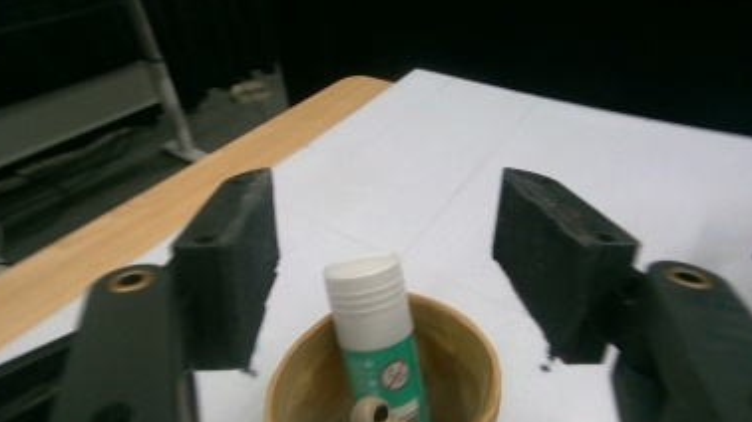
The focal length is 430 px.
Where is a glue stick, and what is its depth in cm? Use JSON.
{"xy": [365, 283], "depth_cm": 13.2}
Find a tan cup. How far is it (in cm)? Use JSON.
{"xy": [309, 403], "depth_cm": 15.0}
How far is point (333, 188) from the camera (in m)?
0.346
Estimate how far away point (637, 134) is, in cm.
38.9
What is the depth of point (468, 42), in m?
0.802
